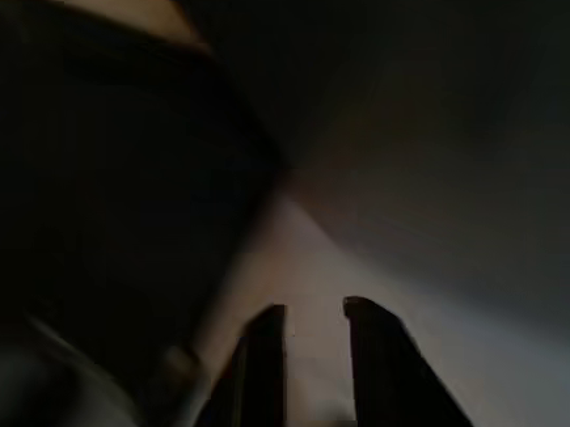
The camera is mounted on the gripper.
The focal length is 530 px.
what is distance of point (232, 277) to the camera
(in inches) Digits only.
31.6
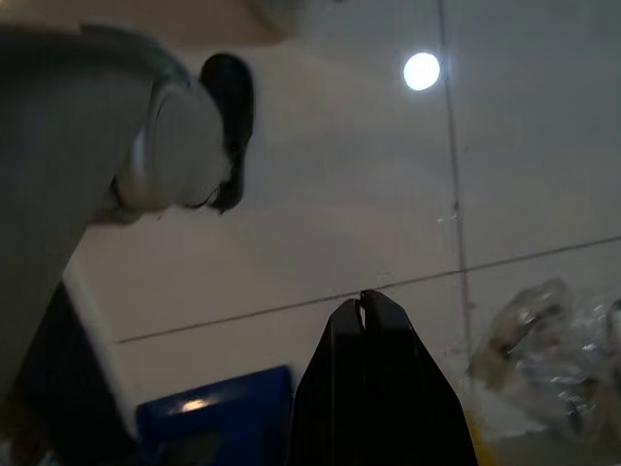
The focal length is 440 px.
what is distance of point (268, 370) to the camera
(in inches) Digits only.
28.0
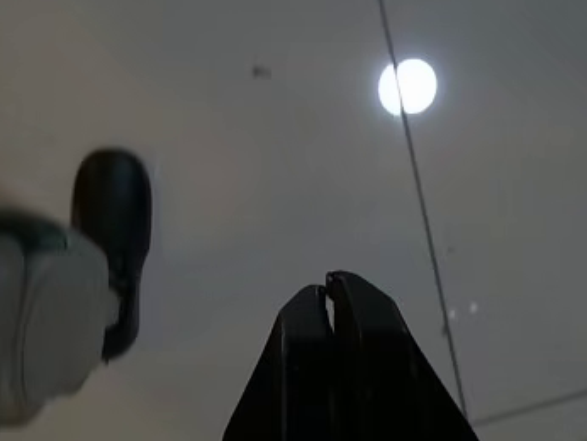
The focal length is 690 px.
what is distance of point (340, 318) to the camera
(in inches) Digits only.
3.6
